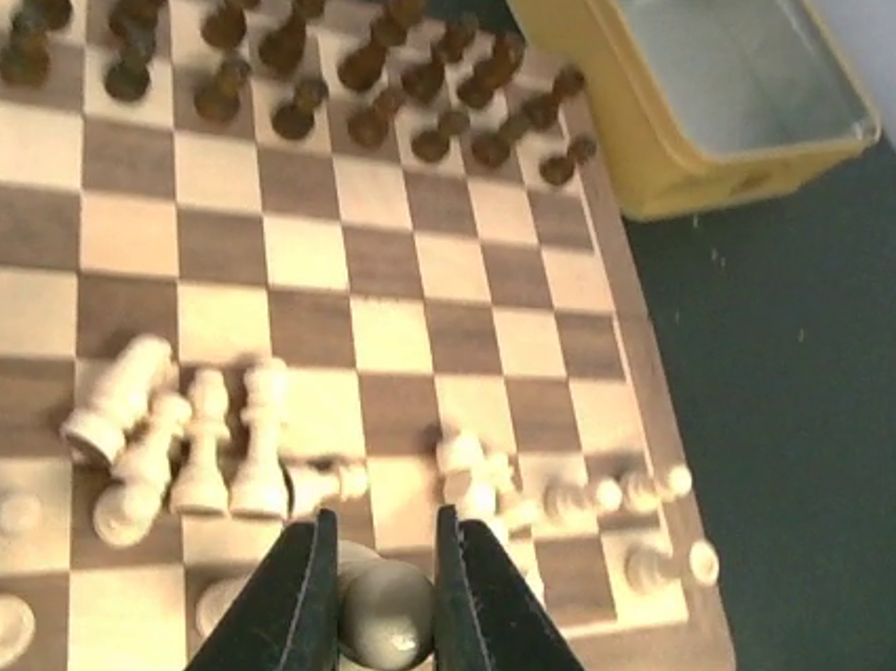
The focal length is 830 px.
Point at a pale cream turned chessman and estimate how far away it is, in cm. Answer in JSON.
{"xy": [98, 427], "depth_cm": 22.2}
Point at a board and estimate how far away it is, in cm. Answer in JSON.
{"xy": [70, 220], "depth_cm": 25.9}
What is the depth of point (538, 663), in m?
0.060
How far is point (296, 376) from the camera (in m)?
0.272
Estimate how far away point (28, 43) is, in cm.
25.8
